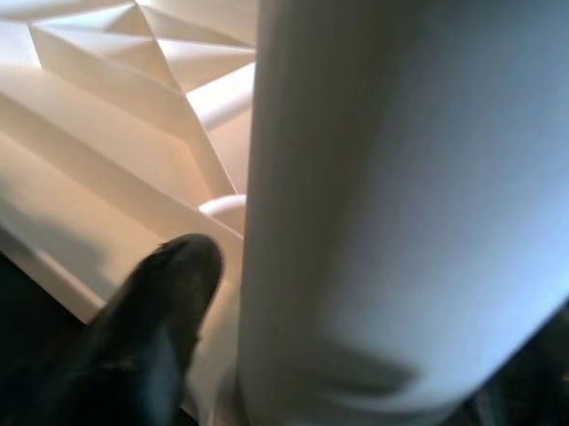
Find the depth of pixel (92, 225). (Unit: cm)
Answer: 16.1
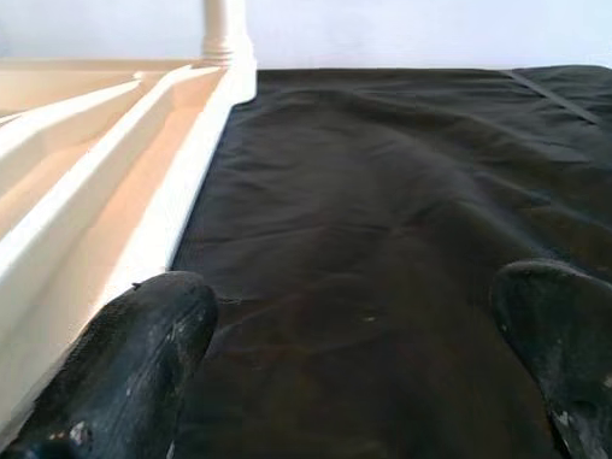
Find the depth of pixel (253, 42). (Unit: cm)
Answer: 55.8
